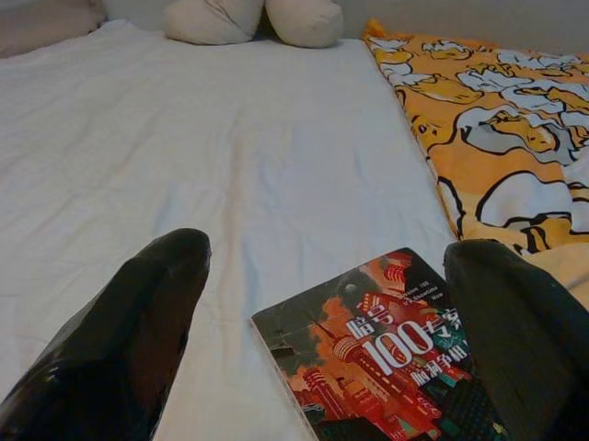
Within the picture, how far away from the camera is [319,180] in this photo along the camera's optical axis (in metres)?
0.423

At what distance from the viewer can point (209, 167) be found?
0.434 meters

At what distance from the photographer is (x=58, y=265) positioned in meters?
0.293

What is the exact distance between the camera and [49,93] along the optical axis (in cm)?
60.4

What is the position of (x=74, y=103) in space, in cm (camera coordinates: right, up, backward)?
(-35.0, 18.5, -57.4)

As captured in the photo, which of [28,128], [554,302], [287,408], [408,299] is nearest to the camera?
[554,302]

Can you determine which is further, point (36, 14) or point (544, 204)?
point (36, 14)

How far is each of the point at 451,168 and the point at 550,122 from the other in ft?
0.831

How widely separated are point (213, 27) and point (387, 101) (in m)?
0.525

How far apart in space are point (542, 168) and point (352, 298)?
12.30 inches

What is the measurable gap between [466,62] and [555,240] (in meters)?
0.676

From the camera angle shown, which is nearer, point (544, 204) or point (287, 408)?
point (287, 408)

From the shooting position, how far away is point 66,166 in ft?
1.376

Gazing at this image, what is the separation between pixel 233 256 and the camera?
31.3 centimetres

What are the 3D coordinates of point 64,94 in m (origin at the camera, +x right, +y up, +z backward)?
(-0.384, 0.210, -0.604)

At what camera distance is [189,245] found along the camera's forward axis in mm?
89

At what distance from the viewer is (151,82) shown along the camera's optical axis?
0.674 metres

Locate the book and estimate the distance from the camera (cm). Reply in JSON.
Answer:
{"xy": [386, 353], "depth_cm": 24.2}
